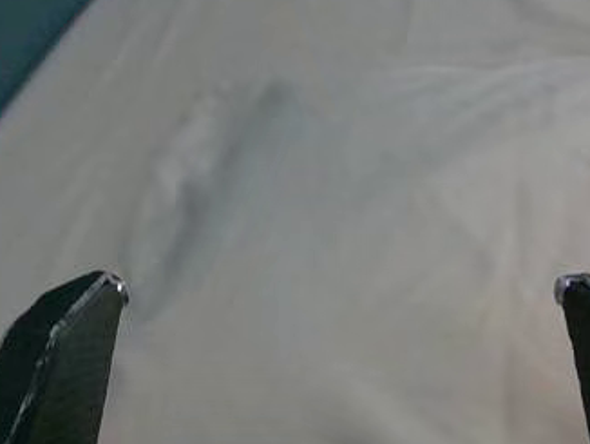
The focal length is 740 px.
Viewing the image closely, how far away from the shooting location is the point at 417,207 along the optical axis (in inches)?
14.33

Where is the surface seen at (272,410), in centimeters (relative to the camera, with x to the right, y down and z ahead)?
(-1.1, 9.0, 35.5)

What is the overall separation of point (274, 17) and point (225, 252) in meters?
0.444

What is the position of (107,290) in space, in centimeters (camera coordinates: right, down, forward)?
(-2.6, 1.0, 10.4)

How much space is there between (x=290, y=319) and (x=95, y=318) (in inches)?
10.59

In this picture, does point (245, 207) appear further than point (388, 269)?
Yes

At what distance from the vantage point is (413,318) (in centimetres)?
33.5

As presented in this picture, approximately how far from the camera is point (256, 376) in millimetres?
362

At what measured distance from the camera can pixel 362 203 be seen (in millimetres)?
380

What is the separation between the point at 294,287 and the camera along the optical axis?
36.9cm

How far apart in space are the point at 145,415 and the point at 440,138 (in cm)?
21.6

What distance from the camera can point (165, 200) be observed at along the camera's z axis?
61.3 centimetres

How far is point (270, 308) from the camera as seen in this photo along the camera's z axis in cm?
37.1

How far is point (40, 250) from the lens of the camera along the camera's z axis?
599mm

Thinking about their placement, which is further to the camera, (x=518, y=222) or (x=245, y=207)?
(x=245, y=207)

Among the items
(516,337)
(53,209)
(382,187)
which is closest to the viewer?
(516,337)

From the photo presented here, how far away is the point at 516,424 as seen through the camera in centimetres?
30.8

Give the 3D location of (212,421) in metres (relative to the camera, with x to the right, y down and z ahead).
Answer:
(-0.041, 0.099, 0.371)

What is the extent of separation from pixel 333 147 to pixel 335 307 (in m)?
0.111

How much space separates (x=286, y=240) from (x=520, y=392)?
0.463 ft

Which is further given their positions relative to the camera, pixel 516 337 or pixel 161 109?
pixel 161 109

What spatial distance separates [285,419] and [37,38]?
547mm

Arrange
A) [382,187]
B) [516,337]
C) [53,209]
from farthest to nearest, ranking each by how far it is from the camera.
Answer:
[53,209], [382,187], [516,337]
